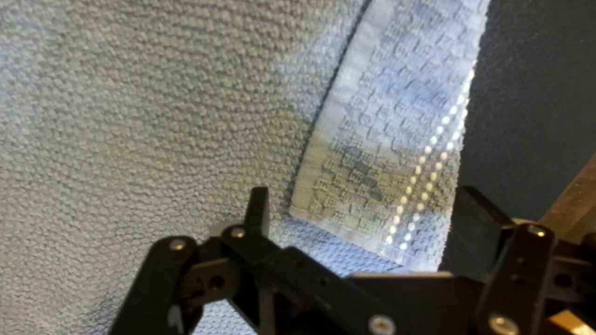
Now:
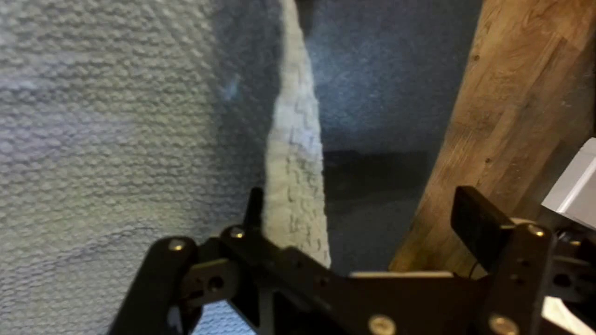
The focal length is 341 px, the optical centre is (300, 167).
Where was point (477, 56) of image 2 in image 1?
hidden
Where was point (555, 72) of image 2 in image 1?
out of view
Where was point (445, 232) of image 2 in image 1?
hidden
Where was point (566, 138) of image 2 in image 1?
out of view
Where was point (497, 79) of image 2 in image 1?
hidden
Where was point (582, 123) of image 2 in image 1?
out of view
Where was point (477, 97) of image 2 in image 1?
hidden
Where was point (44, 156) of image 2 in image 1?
[289, 39]
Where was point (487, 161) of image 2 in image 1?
hidden
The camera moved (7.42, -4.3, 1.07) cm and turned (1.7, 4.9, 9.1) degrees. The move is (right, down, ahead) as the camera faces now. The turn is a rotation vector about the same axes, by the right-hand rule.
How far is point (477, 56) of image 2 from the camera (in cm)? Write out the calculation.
Same point in image 1: hidden, so can't triangulate
Depth: about 119.8 cm
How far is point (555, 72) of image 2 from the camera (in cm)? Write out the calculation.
Same point in image 1: out of view, so can't triangulate
Depth: about 131.4 cm
